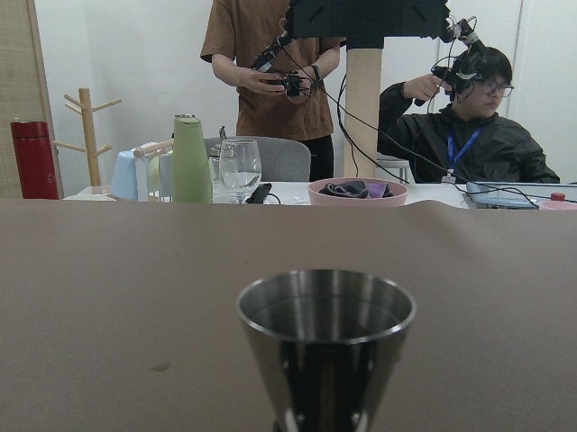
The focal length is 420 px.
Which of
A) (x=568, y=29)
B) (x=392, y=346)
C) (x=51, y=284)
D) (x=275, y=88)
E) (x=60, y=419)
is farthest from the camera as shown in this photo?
(x=568, y=29)

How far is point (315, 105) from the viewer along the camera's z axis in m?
1.617

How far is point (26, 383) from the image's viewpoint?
0.848 ft

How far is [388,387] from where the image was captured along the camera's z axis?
0.257 meters

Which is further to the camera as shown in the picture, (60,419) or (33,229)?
(33,229)

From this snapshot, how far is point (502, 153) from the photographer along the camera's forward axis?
1505mm

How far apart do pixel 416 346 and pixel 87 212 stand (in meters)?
0.522

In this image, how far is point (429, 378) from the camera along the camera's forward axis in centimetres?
26.5

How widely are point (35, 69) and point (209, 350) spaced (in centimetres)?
185.2

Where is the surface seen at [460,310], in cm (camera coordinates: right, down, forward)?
(14.3, 7.6, 34.9)

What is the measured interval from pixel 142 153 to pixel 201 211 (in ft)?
0.787

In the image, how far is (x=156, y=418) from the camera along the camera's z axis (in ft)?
0.763

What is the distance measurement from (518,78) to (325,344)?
2.732 m

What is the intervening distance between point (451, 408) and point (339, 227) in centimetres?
33.7

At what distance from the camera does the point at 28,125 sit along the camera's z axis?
787 mm

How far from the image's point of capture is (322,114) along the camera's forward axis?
165.1 cm

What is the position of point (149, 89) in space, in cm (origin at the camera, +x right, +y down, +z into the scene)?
(-83.9, -77.5, 251.7)

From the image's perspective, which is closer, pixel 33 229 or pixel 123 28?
pixel 33 229

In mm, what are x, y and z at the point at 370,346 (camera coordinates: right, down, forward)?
(22, 34, 111)

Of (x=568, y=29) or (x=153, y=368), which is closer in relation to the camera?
(x=153, y=368)

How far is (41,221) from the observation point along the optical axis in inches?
22.90

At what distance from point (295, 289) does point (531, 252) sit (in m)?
0.433

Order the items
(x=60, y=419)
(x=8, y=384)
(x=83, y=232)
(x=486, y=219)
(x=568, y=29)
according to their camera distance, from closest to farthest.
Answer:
1. (x=60, y=419)
2. (x=8, y=384)
3. (x=83, y=232)
4. (x=486, y=219)
5. (x=568, y=29)
